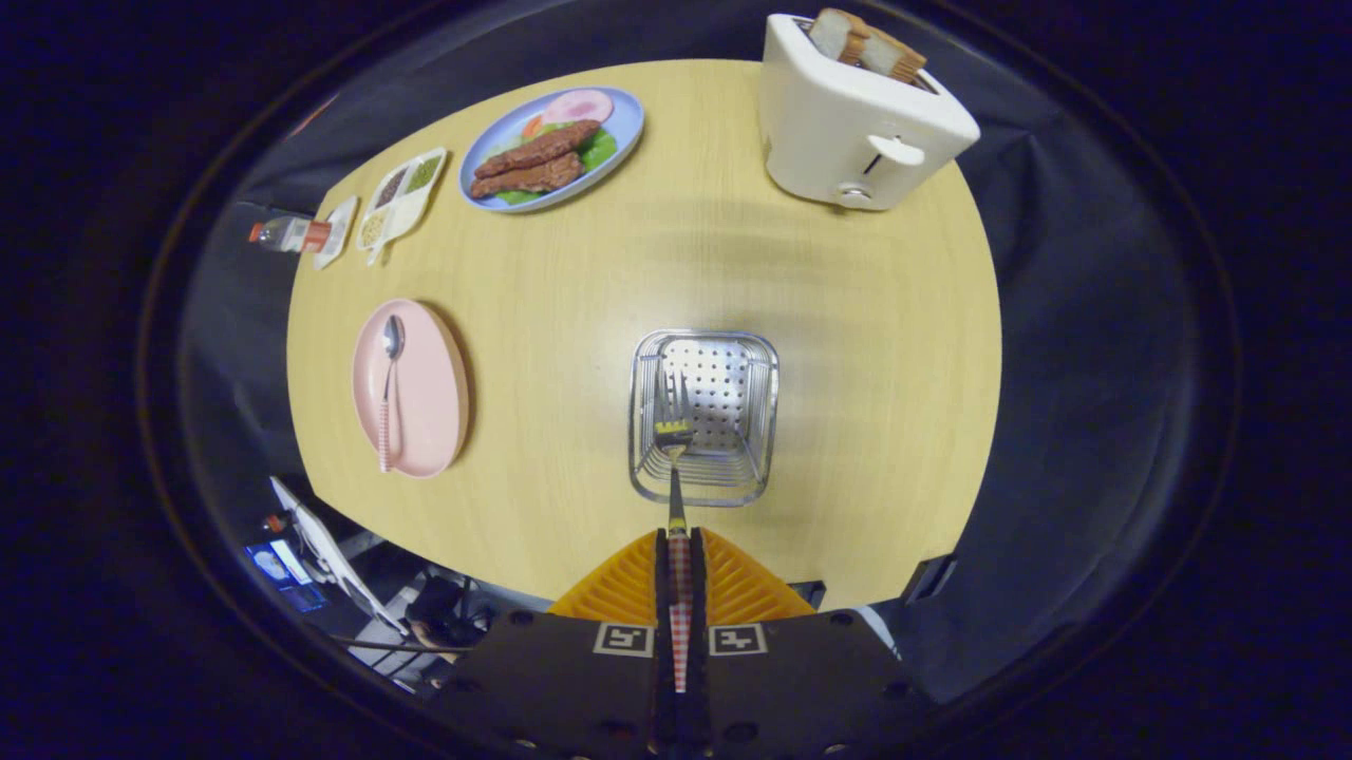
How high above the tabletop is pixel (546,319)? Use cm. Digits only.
0.0
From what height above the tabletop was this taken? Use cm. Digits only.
27.0
